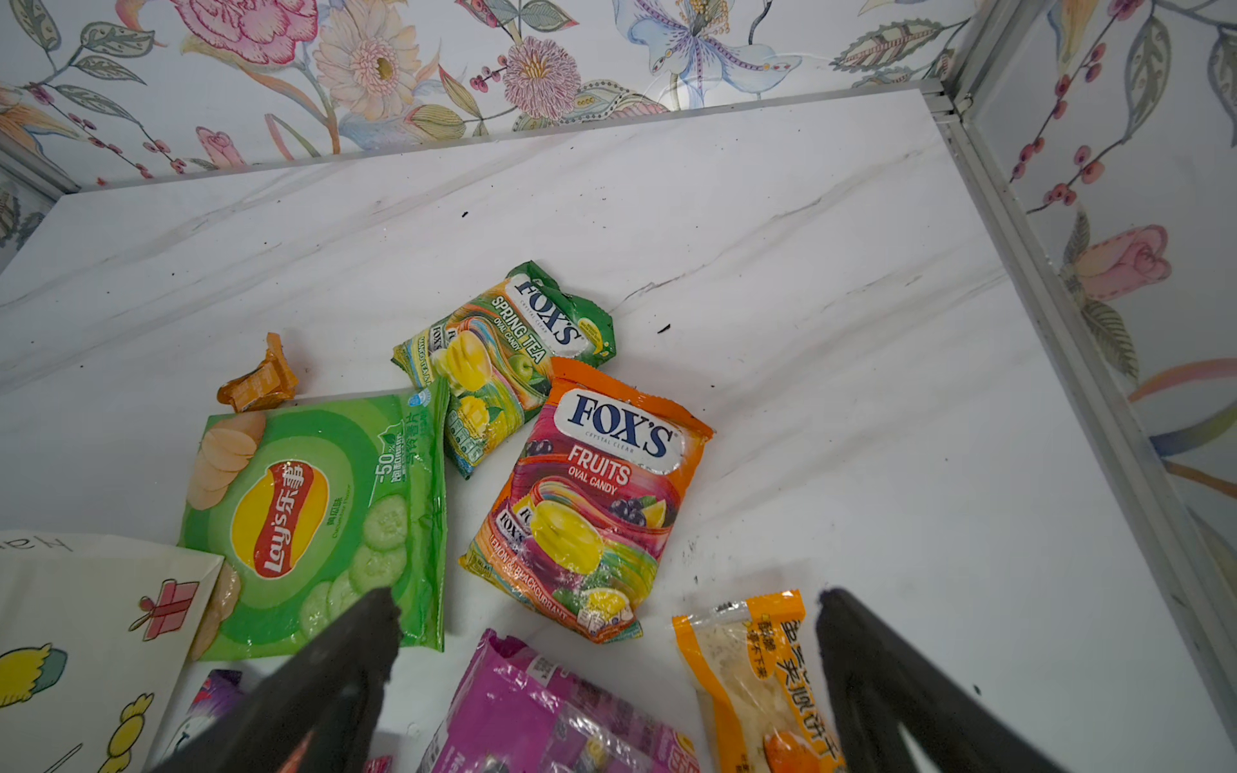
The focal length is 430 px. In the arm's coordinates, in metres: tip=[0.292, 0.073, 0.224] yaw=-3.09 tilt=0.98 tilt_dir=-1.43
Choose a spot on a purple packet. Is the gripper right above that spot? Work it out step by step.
Purple packet: pixel (530, 717)
Going straight down, the gripper lands at: (651, 625)
Gap right in the image ~ -0.056 m
Gap up in the image ~ -0.037 m
Image right, in the arm's axes = (cos(yaw), sin(yaw)) = (cos(-3.09), sin(-3.09)) = (-0.999, -0.052)
Image up, in the arm's axes = (-sin(yaw), cos(yaw)) = (0.052, -0.999)
Move = gap right * image right + gap up * image up = -0.056 * (-0.999, -0.052) + (-0.037) * (0.052, -0.999) = (0.054, 0.040) m
Goal = tip + move = (0.292, 0.073) + (0.054, 0.040) = (0.346, 0.113) m
Distance to move = sqrt(0.054**2 + 0.040**2) = 0.067 m
Lined up (within 0.02 m)? 0.067 >= 0.02, so no
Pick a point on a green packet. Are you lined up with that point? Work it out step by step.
Green packet: pixel (487, 347)
Going straight down, the gripper lands at: (651, 625)
Gap right in the image ~ -0.122 m
Gap up in the image ~ 0.183 m
Image right, in the arm's axes = (cos(yaw), sin(yaw)) = (cos(-3.09), sin(-3.09)) = (-0.999, -0.052)
Image up, in the arm's axes = (-sin(yaw), cos(yaw)) = (0.052, -0.999)
Move = gap right * image right + gap up * image up = -0.122 * (-0.999, -0.052) + 0.183 * (0.052, -0.999) = (0.131, -0.176) m
Goal = tip + move = (0.292, 0.073) + (0.131, -0.176) = (0.423, -0.103) m
Distance to move = sqrt(0.131**2 + (-0.176)**2) = 0.219 m
Lined up (within 0.02 m)? 0.219 >= 0.02, so no
